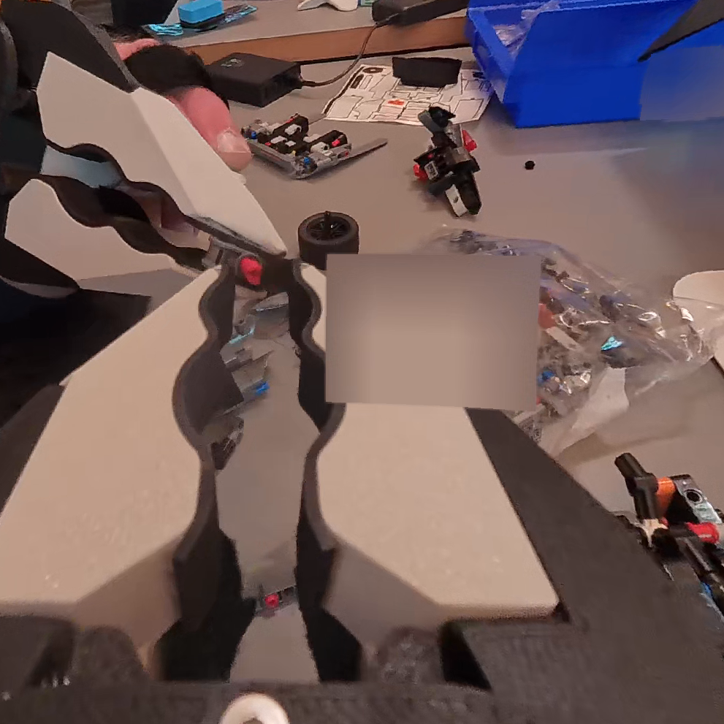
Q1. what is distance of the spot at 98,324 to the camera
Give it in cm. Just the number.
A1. 35.1

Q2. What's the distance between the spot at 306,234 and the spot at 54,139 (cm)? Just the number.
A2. 24.8

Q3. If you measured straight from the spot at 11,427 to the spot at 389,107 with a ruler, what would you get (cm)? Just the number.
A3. 59.9

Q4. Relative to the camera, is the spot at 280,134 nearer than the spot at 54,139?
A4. No

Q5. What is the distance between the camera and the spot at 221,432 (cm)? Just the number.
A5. 31.5

